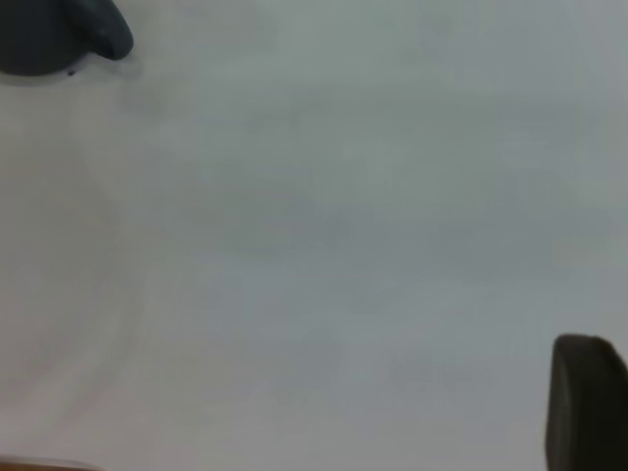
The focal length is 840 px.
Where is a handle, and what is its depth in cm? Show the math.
Pixel: (93, 15)
Edges: (79, 31), (114, 4)
Apparent span = sqrt((114 - 79)^2 + (31 - 4)^2) = 44 px
Real span: about 2.7 cm
Depth = focal length * real span / apparent span = 840 * 2.7 / 44 = 51.5 cm
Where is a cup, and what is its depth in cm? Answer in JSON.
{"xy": [29, 24], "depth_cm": 48.3}
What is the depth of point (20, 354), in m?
0.459
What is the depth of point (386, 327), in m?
0.472
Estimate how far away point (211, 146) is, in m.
0.523
